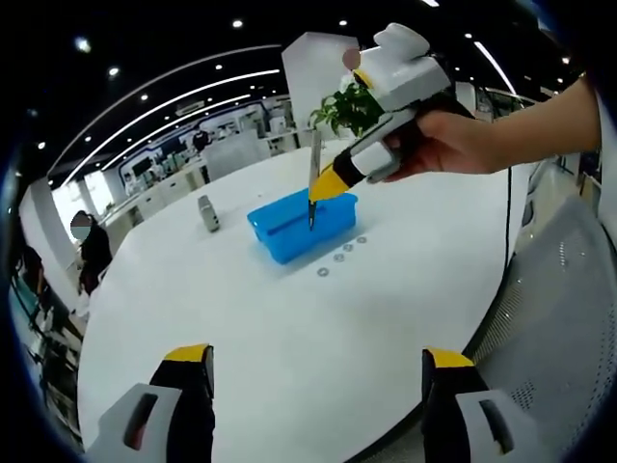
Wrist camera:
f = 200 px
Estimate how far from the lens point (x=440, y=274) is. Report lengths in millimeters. ~240 millimeters
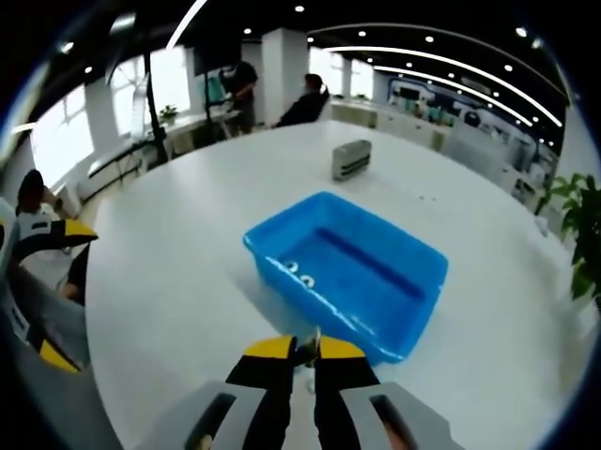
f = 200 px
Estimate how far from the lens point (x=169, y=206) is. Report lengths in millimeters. ~319 millimeters
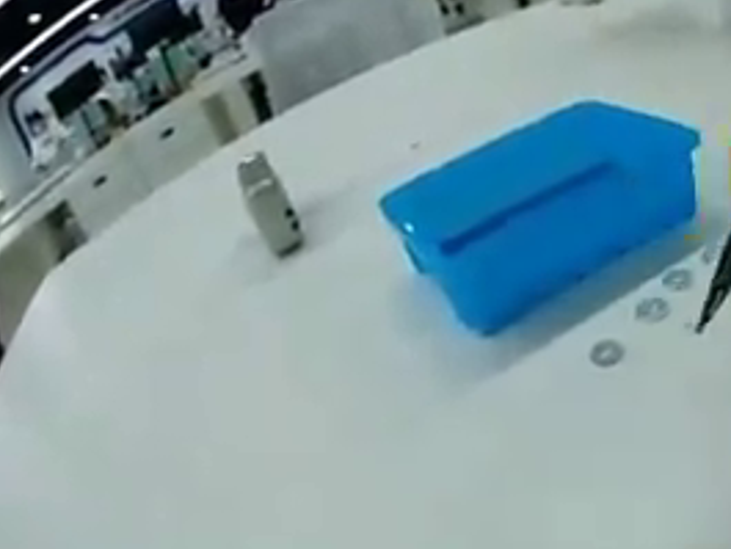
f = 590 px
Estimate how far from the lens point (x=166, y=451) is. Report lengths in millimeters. ~366 millimeters
